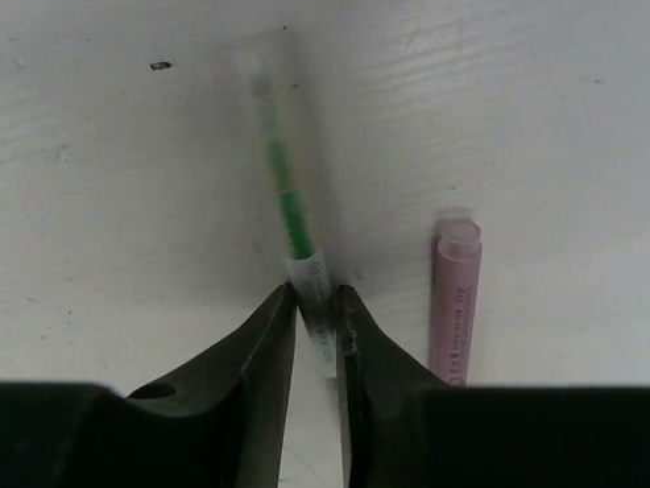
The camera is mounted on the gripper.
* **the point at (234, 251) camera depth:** 13.8cm
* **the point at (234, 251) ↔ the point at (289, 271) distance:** 1.6cm
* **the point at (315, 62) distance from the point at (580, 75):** 5.9cm
